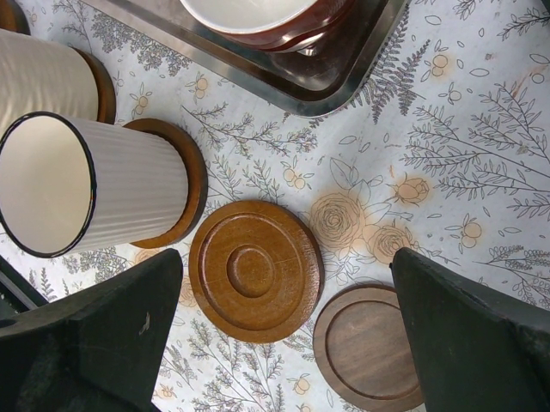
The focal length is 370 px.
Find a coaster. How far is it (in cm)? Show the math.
Location: (256, 265)
Opposite edges: (205, 220), (305, 320)
Size in the image = sqrt((305 - 205)^2 + (320 - 220)^2) = 141 px
Actual size ≈ 10.8 cm
Distance = focal length * actual size / size in the image = 370 * 10.8 / 141 = 28.3 cm
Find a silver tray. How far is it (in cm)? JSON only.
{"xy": [308, 85], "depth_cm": 26.4}
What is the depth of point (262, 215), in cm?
27.4
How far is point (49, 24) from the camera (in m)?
0.356
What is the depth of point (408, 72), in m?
0.242
